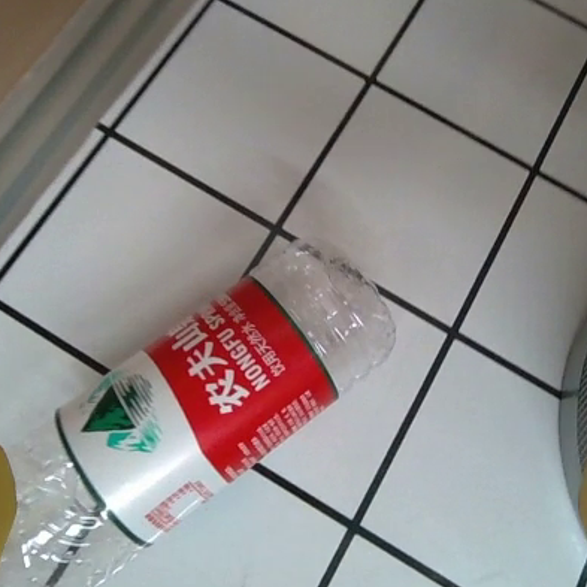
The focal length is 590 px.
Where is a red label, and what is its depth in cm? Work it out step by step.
Position in the image: (247, 377)
Edge pixels: (197, 314), (284, 438)
Apparent size = √((284 − 197)² + (438 − 314)²) = 151 px
True size ≈ 5.8 cm
Depth = focal length × true size ÷ apparent size = 590 × 5.8 ÷ 151 = 22.7 cm
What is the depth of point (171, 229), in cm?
29.0
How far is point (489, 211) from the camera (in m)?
0.303
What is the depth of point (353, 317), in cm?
23.1
